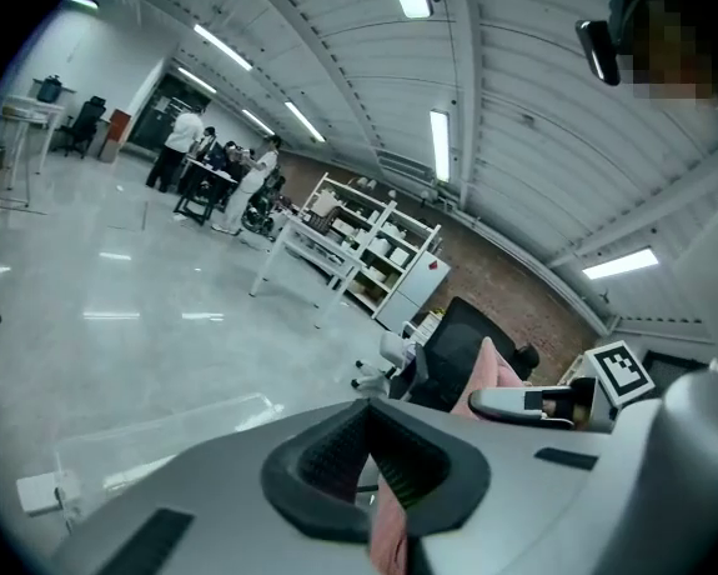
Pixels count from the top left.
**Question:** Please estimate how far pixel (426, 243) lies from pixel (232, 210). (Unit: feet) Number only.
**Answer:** 10

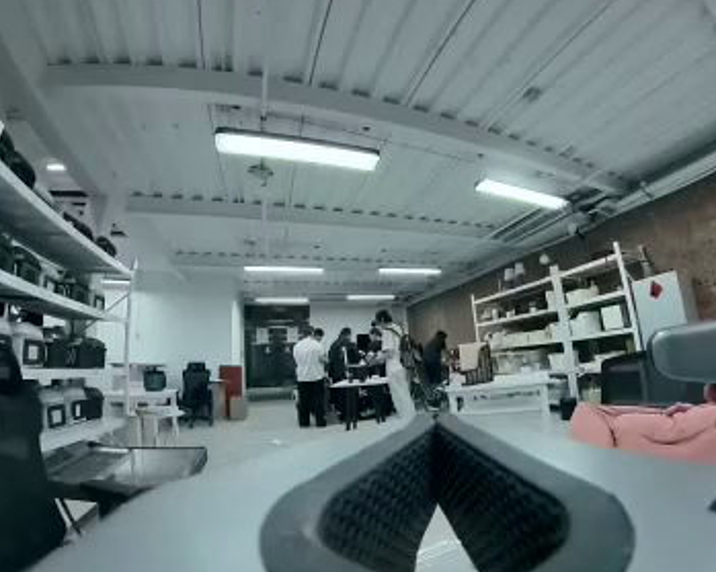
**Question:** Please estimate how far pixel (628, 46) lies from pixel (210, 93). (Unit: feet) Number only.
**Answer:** 9

